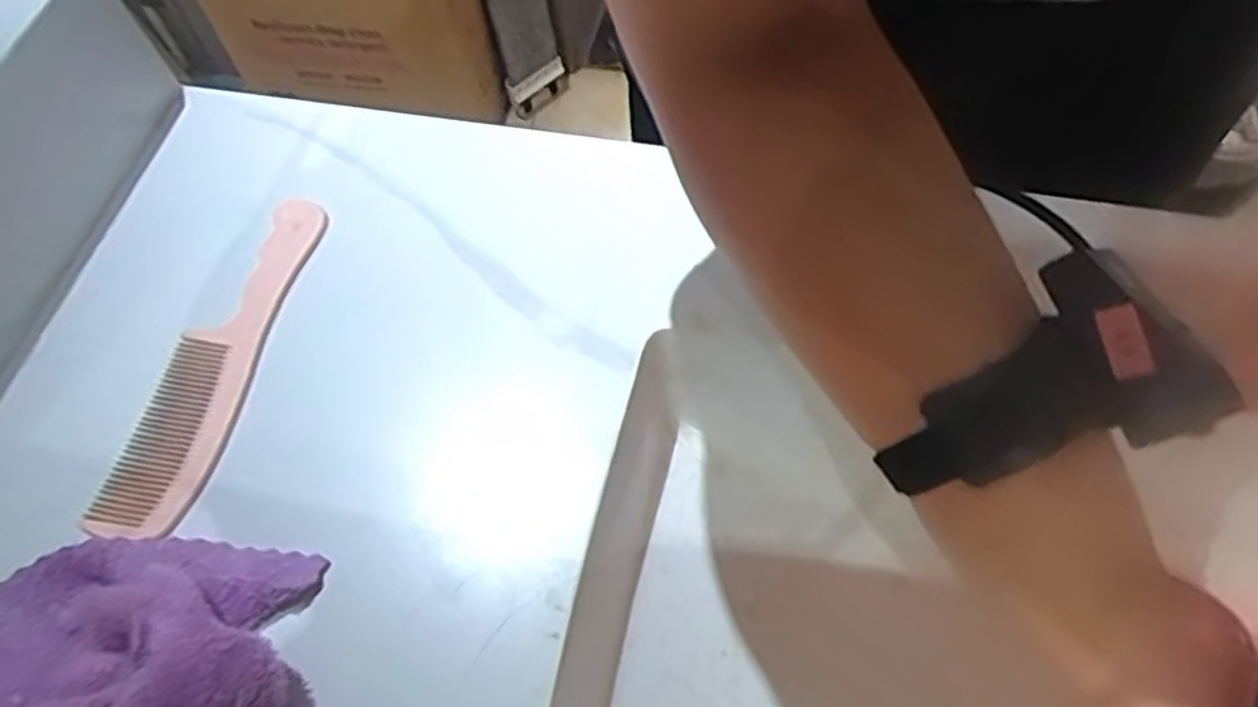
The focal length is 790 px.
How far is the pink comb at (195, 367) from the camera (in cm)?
43.4
